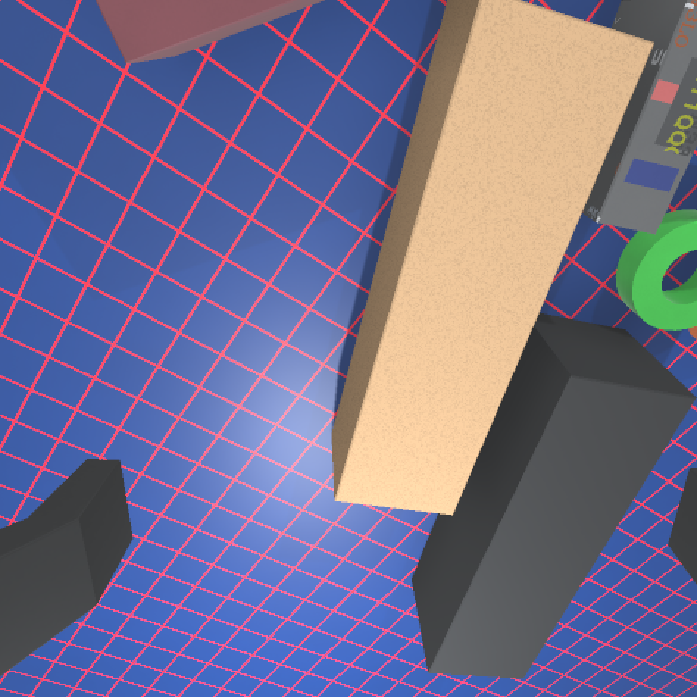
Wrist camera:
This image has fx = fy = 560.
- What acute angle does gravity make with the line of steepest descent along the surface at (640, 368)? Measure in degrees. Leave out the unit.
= 0
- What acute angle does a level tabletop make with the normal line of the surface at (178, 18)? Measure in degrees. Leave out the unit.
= 90
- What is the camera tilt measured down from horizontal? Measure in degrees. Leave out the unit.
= 60
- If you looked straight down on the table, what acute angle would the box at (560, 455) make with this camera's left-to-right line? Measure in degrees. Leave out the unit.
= 77
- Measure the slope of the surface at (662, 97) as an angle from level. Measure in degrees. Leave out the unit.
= 0
